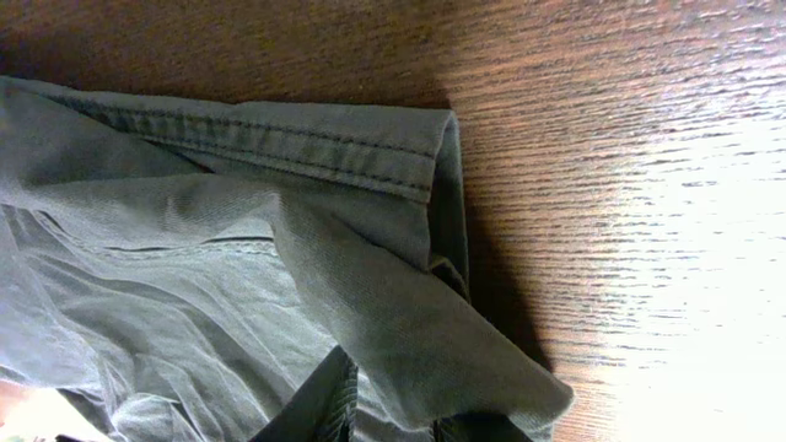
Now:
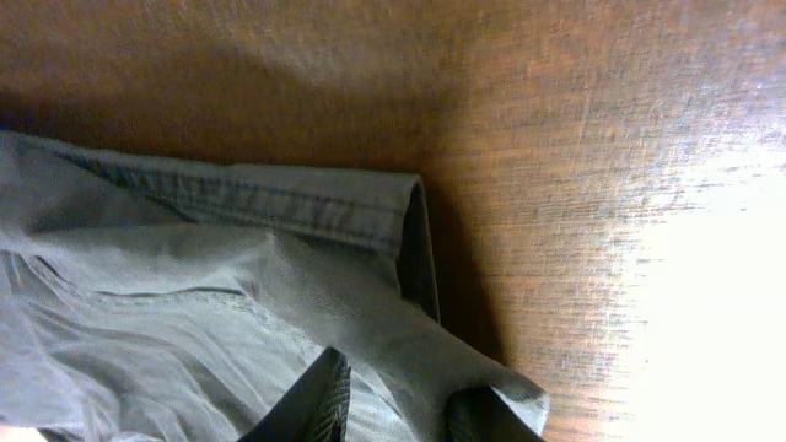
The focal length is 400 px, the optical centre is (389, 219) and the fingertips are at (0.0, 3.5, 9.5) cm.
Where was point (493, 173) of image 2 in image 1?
[516, 86]
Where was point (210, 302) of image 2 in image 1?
[224, 252]
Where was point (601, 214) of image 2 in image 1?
[642, 129]
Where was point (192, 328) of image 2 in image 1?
[204, 283]
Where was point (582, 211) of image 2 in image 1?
[621, 127]
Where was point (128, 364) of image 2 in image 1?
[141, 323]
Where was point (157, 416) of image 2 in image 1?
[171, 377]
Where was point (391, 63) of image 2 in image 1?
out of view
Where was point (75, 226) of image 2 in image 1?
[74, 178]
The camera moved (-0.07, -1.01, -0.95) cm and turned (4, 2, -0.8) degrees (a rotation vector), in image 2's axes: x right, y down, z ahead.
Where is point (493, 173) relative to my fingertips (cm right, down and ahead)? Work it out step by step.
Same point in image 1: (516, 86)
Lens distortion: small
With the camera's turn undone = (516, 86) rotated by (-4, -2, 0.8) degrees = (500, 119)
Shift in y = 119 − 173 = -54 px
Pixels from centre = 119 − 219 = -100 px
Depth = (focal length × move down − pixels from centre × move ahead) ÷ shift = (400 × (-1.01) − (-100) × (-0.95)) ÷ (-54) = (-404 − 95) ÷ (-54) = -499 ÷ (-54) = 9.2 cm
Right of the camera = (x − centre x) × depth ÷ focal length = (493 − 389) × 9.2 ÷ 400 = 2.4 cm
Down from the camera = (y − centre y) × depth ÷ focal length = (173 − 219) × 9.2 ÷ 400 = -1.1 cm
Offset = (right, down, depth) − fingertips = (2.4, -1.1, 9.2) − (0.0, 3.5, 9.5) = (2.4, -4.6, -0.3) cm
Would closing now pinch that exact spot? no
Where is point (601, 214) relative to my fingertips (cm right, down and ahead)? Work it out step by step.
Same point in image 1: (642, 129)
Lens distortion: small
With the camera's turn undone = (642, 129) rotated by (-4, -2, 0.8) degrees = (621, 163)
Shift in y = 163 − 214 = -51 px
Pixels from centre = 163 − 219 = -56 px
Depth = (focal length × move down − pixels from centre × move ahead) ÷ shift = (400 × (-1.01) − (-56) × (-0.95)) ÷ (-51) = (-404 − 53.2) ÷ (-51) = -457.2 ÷ (-51) = 9.0 cm
Right of the camera = (x − centre x) × depth ÷ focal length = (601 − 389) × 9.0 ÷ 400 = 4.8 cm
Down from the camera = (y − centre y) × depth ÷ focal length = (214 − 219) × 9.0 ÷ 400 = -0.1 cm
Offset = (right, down, depth) − fingertips = (4.8, -0.1, 9.0) − (0.0, 3.5, 9.5) = (4.8, -3.6, -0.5) cm
Would closing now pinch that exact spot? no
